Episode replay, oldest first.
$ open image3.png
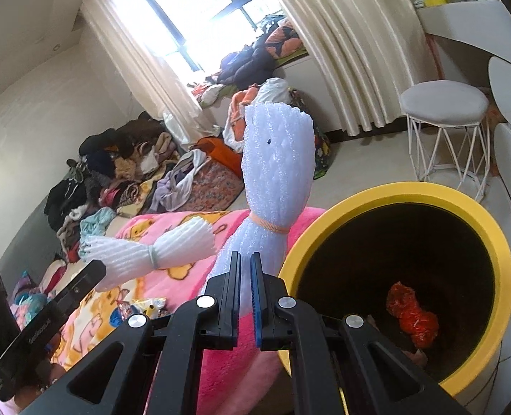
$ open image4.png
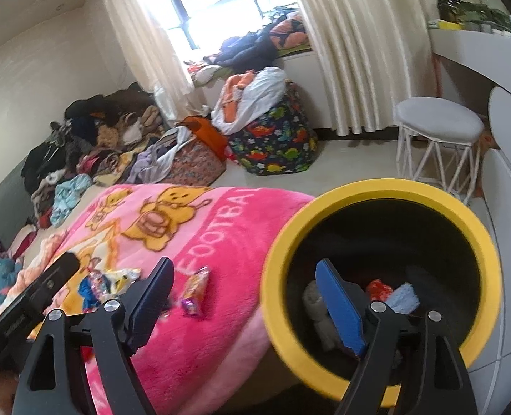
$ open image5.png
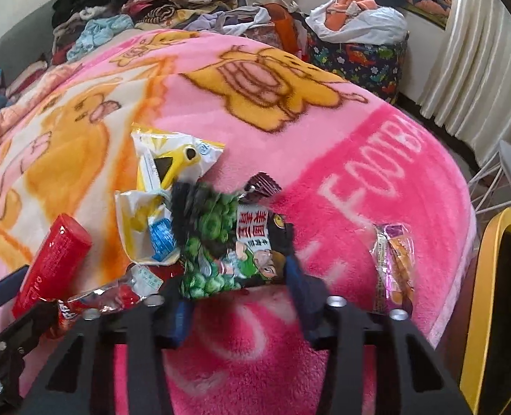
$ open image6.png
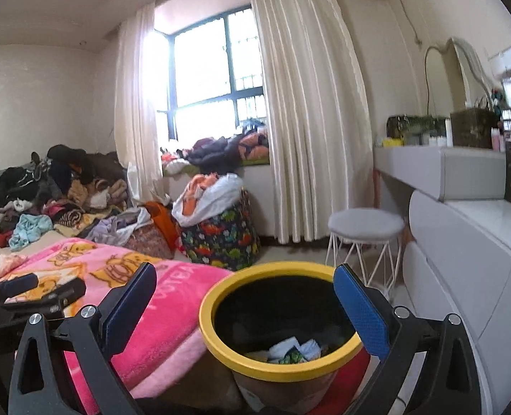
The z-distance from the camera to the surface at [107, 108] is 204.9 cm.
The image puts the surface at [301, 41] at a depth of 116.8 cm.
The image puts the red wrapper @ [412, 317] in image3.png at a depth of 27.9 cm.
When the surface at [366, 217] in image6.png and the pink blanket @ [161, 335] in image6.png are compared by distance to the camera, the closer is the pink blanket @ [161, 335] in image6.png.
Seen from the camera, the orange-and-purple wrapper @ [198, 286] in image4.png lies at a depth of 24.4 cm.
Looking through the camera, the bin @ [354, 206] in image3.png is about 27.2 cm away.
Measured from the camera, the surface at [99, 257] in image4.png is 40.9 cm away.
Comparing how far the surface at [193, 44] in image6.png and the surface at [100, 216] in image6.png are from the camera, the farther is the surface at [193, 44] in image6.png.
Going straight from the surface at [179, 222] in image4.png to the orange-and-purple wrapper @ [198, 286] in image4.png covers 19.3 cm.
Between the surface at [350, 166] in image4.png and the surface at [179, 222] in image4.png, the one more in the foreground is the surface at [179, 222] in image4.png.
